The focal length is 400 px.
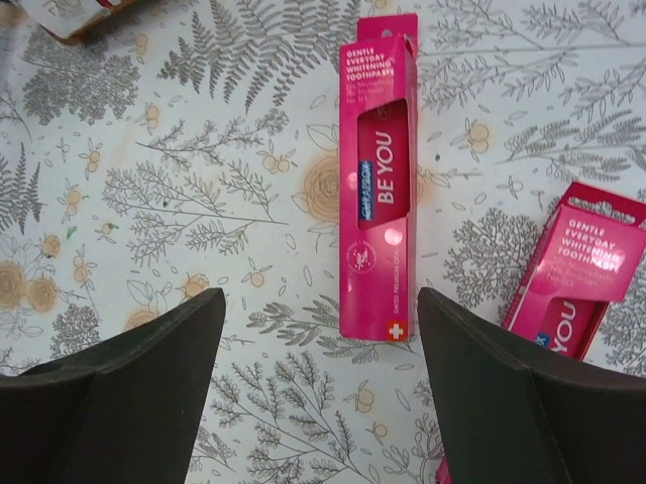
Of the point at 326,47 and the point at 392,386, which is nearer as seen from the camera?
the point at 392,386

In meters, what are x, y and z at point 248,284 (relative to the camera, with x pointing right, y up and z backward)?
(-0.049, -0.025, -0.260)

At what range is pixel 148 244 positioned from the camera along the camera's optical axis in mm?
286

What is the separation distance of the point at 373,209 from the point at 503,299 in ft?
0.29

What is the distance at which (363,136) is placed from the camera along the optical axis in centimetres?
20.4

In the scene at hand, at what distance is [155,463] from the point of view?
0.09 metres

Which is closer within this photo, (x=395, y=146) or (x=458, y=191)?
(x=395, y=146)

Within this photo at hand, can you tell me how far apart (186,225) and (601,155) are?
25.3 centimetres

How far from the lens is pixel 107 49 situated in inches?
12.12

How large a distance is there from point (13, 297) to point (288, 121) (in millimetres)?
272

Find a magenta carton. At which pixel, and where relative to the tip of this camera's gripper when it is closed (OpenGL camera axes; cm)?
[386, 183], offset (3.3, 5.1, -5.0)

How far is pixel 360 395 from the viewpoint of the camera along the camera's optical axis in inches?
9.23

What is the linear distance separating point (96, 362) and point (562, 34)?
260 mm

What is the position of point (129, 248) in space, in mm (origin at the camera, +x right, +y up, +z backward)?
(-143, -2, -290)

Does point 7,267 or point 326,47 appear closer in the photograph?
point 326,47

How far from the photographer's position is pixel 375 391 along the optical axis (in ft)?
0.76

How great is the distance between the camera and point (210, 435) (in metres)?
0.26

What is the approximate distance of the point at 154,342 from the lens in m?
0.09
